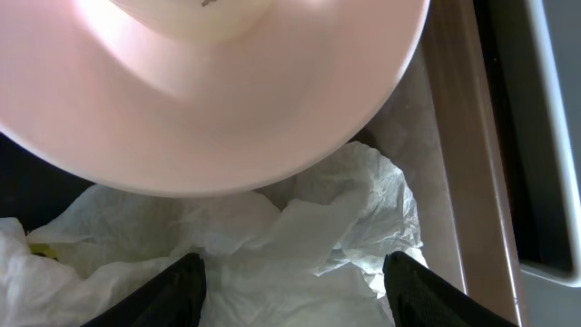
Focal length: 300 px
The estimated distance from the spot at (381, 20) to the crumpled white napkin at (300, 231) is 6.8 cm.
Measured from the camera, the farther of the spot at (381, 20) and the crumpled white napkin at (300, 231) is the crumpled white napkin at (300, 231).
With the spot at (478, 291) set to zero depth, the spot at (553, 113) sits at -3.1 cm.
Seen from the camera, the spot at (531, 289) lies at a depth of 12.3 cm.
